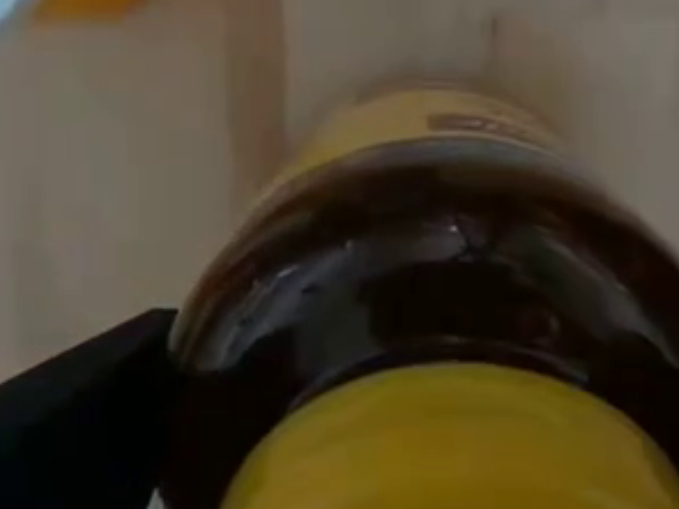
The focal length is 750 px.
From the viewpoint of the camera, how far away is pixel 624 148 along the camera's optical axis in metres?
0.18

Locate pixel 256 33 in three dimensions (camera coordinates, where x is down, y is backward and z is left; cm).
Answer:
(-5.4, -18.0, 2.0)

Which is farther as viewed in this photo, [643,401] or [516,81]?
[516,81]

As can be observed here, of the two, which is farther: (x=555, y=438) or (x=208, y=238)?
(x=208, y=238)

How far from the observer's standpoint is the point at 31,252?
0.20m

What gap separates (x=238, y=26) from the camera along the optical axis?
0.18 m

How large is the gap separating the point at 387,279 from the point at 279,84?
115mm

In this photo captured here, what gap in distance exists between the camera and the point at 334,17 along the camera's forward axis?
17.7 centimetres

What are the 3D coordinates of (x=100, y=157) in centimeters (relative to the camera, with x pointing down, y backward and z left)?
(-2.5, -19.3, 6.1)

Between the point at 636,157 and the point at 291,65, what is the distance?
9.0cm

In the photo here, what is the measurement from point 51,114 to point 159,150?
0.093 feet

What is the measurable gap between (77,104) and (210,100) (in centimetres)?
3.4

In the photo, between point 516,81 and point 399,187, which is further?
point 516,81

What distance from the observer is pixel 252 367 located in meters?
0.08

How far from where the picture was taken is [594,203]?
0.08 metres

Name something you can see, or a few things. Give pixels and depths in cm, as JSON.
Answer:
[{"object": "yellow cap", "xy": [454, 498], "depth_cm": 5.6}]

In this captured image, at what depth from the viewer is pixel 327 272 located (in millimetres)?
82

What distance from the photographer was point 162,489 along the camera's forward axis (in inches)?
3.72
